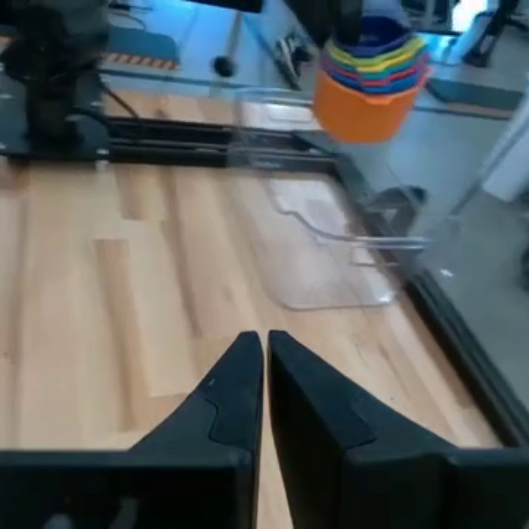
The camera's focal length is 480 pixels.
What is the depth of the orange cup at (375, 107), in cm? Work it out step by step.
Actual span: about 7.6 cm
Opposite edges: (314, 104), (410, 110)
Apparent span = sqrt((410 - 314)^2 + (110 - 104)^2) = 96 px
Distance = focal length * actual span / apparent span = 480 * 7.6 / 96 = 38.0 cm
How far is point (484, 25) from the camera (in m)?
4.303
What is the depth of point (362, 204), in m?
0.600
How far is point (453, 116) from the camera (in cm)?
329.8
